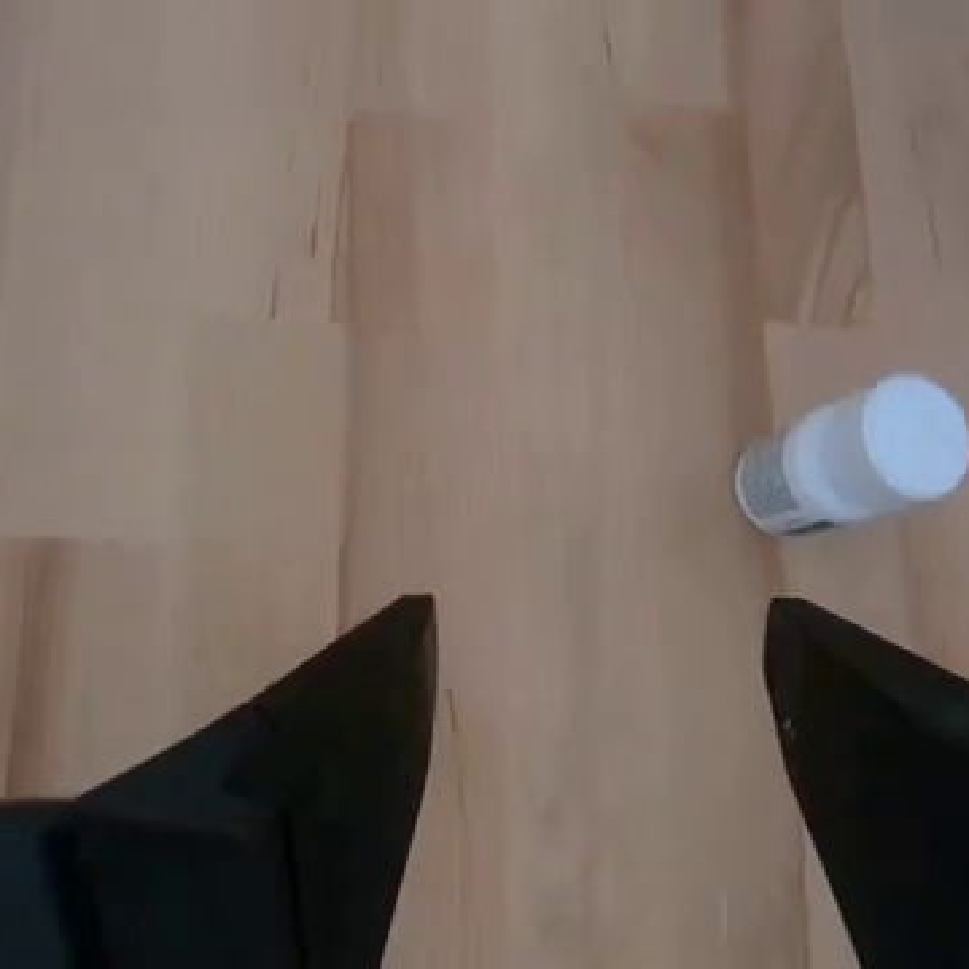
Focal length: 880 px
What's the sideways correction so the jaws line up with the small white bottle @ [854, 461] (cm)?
7.2 cm right

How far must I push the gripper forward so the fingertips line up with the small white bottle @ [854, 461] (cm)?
12.0 cm

